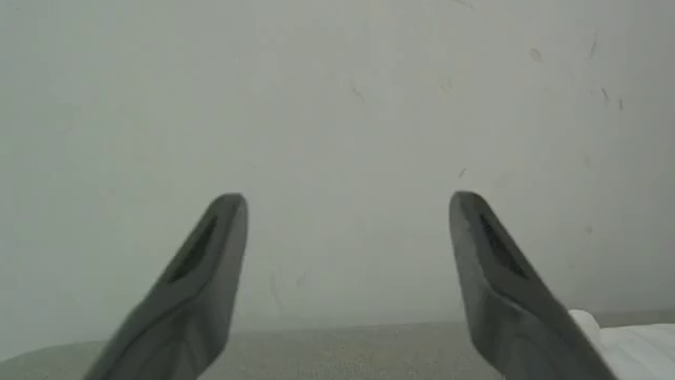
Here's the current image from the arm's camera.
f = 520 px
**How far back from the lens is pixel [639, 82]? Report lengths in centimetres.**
53.2

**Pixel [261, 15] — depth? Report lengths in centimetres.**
52.8

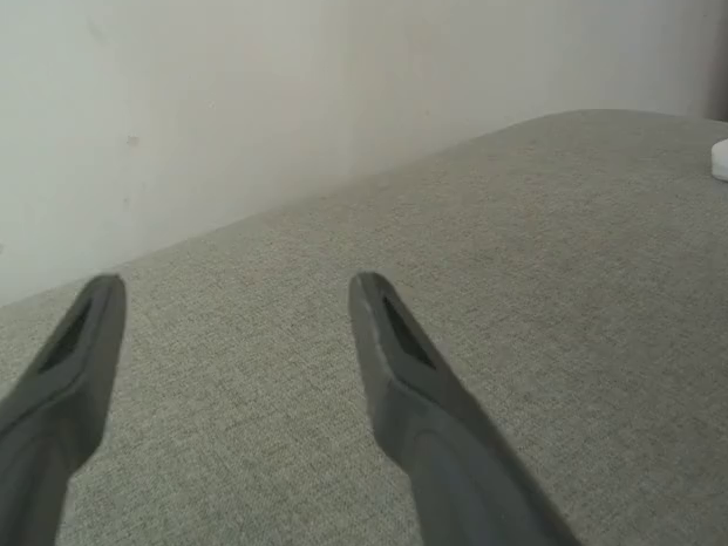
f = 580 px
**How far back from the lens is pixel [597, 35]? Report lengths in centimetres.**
71.8

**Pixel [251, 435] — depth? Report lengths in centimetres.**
20.2

